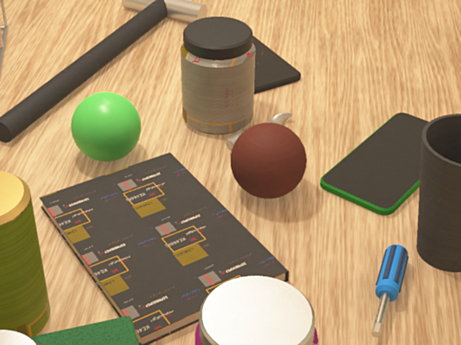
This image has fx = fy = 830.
Along the camera's viewing axis, the ball at 268,160 is 71.7cm out.
Comparing how far the screwdriver at 389,282 and the surface at 7,210 are from the camera, the nearer is the surface at 7,210.
The actual distance between the book at 156,243 and the jar at 217,75 is close to 19.1cm.
Between the screwdriver at 389,282 and the surface at 358,176, the distance is 15.3cm.
Going straight from the surface at 243,324 to the ball at 268,160 covers 25.1cm.
From the lens, the surface at 172,66 is about 96.0cm away.
